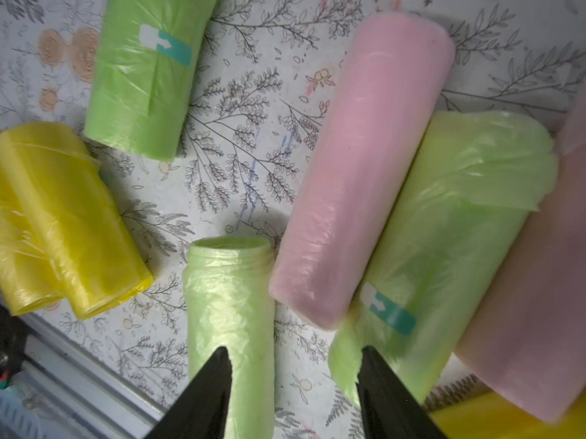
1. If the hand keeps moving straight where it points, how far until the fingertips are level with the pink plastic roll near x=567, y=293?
0.7 in.
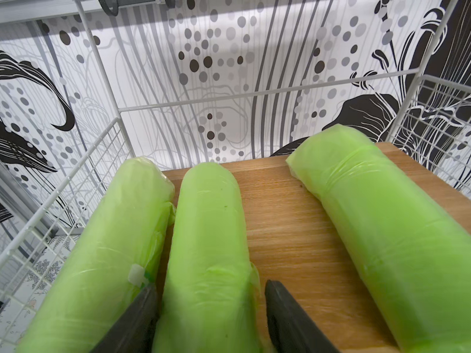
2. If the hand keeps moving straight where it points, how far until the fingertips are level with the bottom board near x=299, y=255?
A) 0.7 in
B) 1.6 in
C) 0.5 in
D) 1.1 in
B
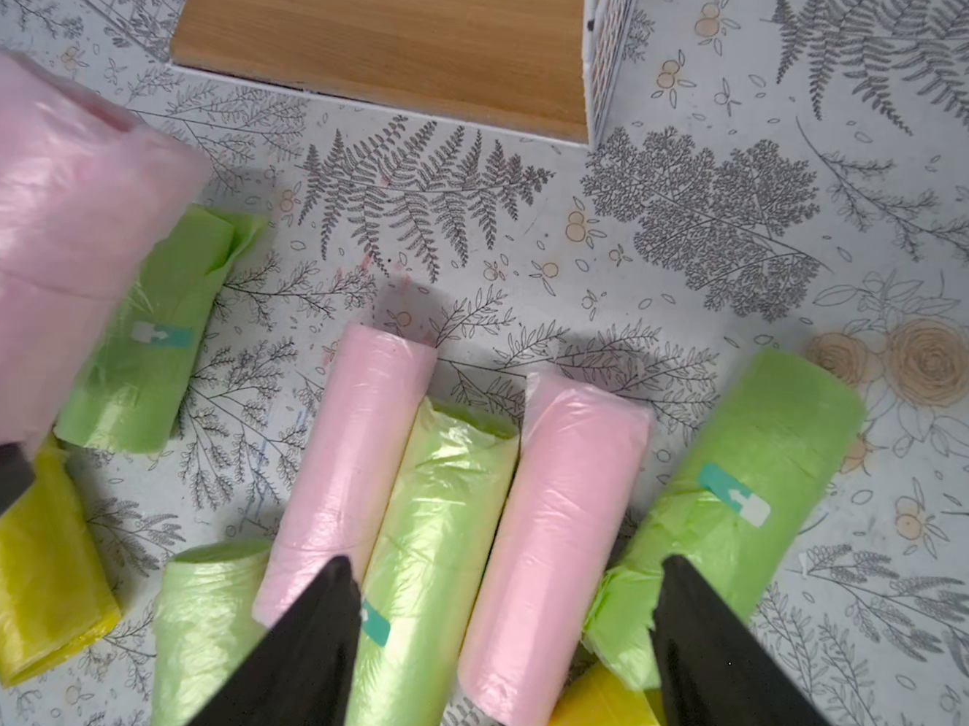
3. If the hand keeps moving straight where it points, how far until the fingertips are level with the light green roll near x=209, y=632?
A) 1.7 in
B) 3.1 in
B
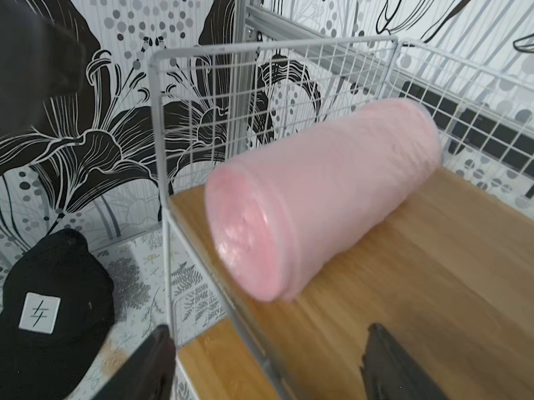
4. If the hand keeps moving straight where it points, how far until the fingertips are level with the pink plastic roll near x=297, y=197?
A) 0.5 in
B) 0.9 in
B
